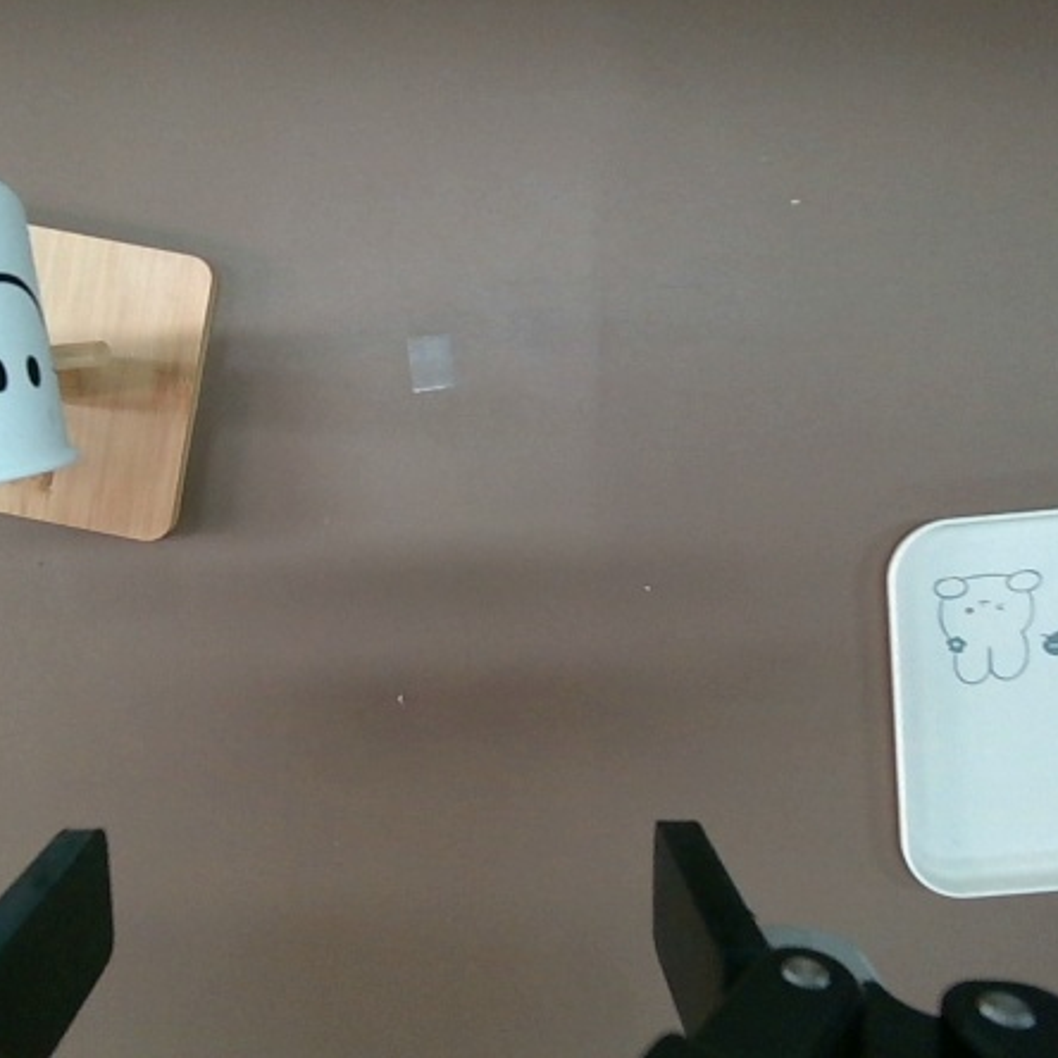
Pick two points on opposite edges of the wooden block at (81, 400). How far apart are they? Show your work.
Physical size ≈ 16.2 cm
Edges: (57, 523), (113, 241)
Size in pixels = √((113 - 57)² + (523 - 241)²) = 288 px
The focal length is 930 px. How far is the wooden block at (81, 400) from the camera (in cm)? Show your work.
Distance = focal length × physical size / size in pixels = 930 × 16.2 / 288 = 52.3 cm
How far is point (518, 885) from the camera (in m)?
0.541
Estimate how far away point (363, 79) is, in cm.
50.3
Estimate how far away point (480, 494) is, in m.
0.522
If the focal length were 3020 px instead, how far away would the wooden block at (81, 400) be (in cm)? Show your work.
Distance = focal length × physical size / size in pixels = 3020 × 16.2 / 288 = 169.9 cm
